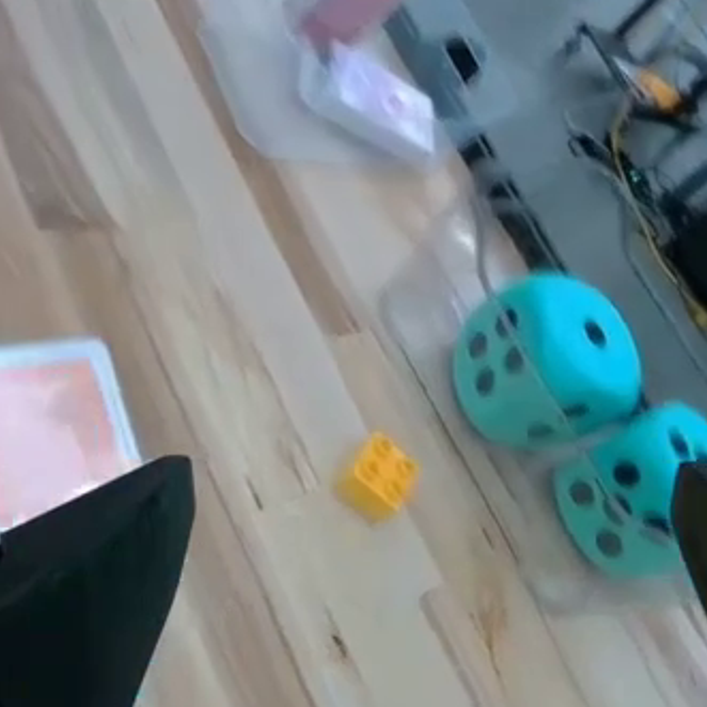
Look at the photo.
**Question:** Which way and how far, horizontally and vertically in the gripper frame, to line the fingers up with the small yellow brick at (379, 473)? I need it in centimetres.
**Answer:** left by 0.8, down by 11.5

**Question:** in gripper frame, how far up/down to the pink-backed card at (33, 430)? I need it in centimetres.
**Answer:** down by 6.1

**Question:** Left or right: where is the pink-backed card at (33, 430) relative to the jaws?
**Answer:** left

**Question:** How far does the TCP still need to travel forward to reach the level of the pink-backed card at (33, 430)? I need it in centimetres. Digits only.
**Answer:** 14.8

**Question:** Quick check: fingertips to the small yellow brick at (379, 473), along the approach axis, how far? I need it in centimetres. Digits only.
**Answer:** 21.2

